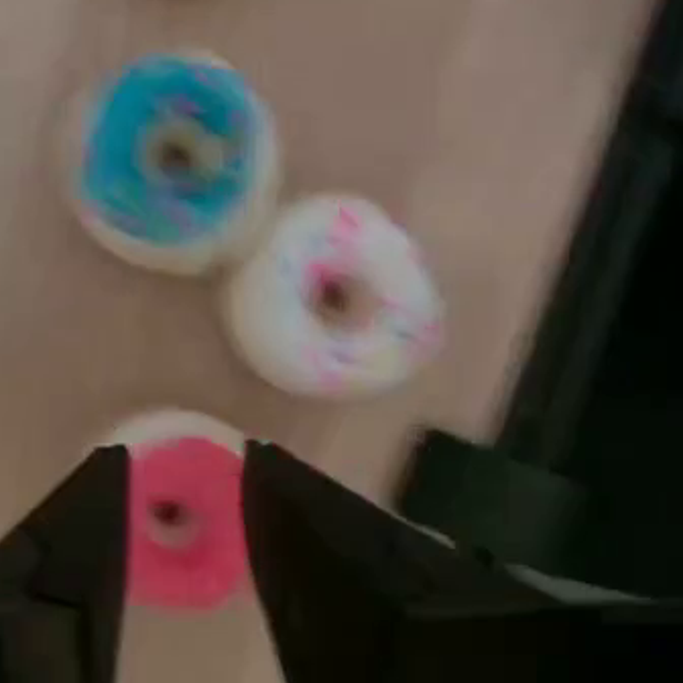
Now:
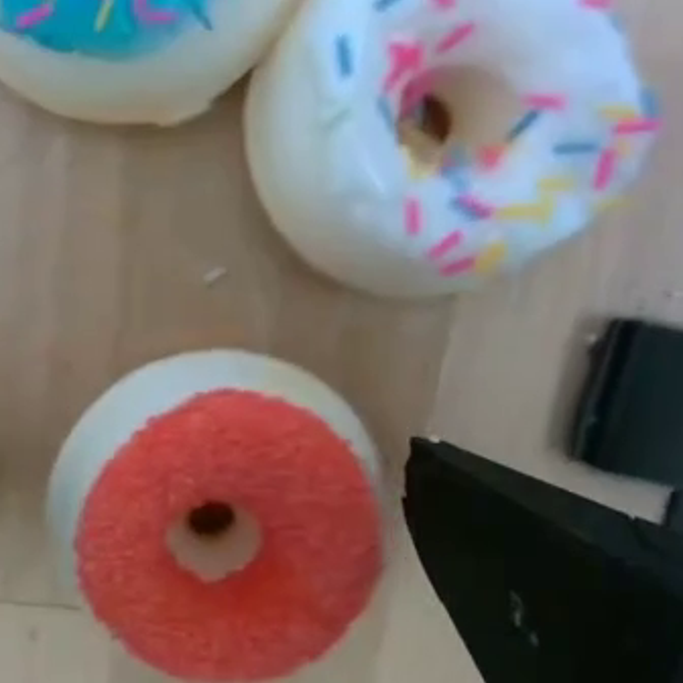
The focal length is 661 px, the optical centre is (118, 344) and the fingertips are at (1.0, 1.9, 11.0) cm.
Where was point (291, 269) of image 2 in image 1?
[243, 371]
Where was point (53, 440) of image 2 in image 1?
[84, 440]
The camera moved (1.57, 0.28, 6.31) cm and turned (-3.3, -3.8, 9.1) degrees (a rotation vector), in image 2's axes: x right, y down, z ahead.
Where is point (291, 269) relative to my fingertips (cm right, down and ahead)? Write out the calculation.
In image 1: (243, 371)
Lens distortion: small
Corrected for the turn = (243, 371) rotated by (3.3, 3.8, -9.1) degrees = (289, 309)
Parallax in y = 309 - 269 = 40 px
Pixels from centre = 309 - 344 = -35 px
Depth = (focal length · move down - pixels from centre · move ahead) / parallax = (661 · 0.28 - (-35) · 6.31) / 40 = (185.08 - (-220.85)) / 40 = 405.93 / 40 = 10.1 cm
Right of the camera = (x - centre x) · depth / focal length = (291 - 118) · 10.1 / 661 = 2.6 cm
Down from the camera = (y - centre y) · depth / focal length = (269 - 344) · 10.1 / 661 = -1.1 cm
From the fingertips = (right, down, depth) - fingertips = (2.6, -1.1, 10.1) - (1.0, 1.9, 11.0) = (1.6, -3.0, -0.9) cm
Between the fingers? no
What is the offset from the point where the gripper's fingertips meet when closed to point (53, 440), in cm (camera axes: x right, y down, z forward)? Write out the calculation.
In image 1: (84, 440)
Lens distortion: small
Corrected for the turn = (84, 440) rotated by (3.3, 3.8, -9.1) degrees = (140, 402)
Parallax in x = 140 - 53 = 87 px
Pixels from centre = 140 - 118 = 22 px
Depth = (focal length · move right - pixels from centre · move ahead) / parallax = (661 · 1.57 - 22 · 6.31) / 87 = (1037.77 - 138.82) / 87 = 898.95 / 87 = 10.3 cm
Right of the camera = (x - centre x) · depth / focal length = (53 - 118) · 10.3 / 661 = -1.0 cm
Down from the camera = (y - centre y) · depth / focal length = (440 - 344) · 10.3 / 661 = 1.5 cm
From the fingertips = (right, down, depth) - fingertips = (-1.0, 1.5, 10.3) - (1.0, 1.9, 11.0) = (-2.0, -0.4, -0.7) cm
Between the fingers? maybe
